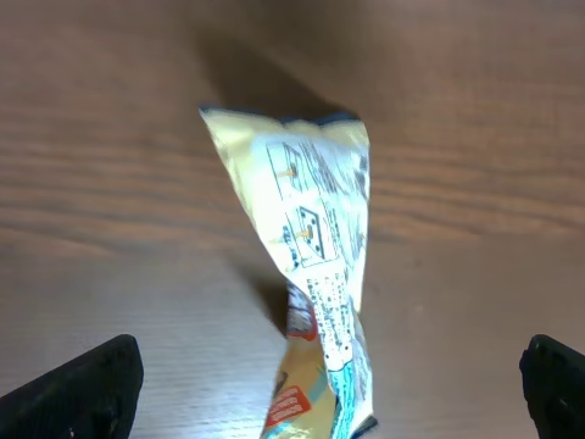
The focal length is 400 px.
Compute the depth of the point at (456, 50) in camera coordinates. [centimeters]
30.0 cm
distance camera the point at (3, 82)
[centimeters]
25.4 cm
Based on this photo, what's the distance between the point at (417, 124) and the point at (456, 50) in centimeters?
6.9 cm
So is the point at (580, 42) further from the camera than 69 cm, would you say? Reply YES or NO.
NO
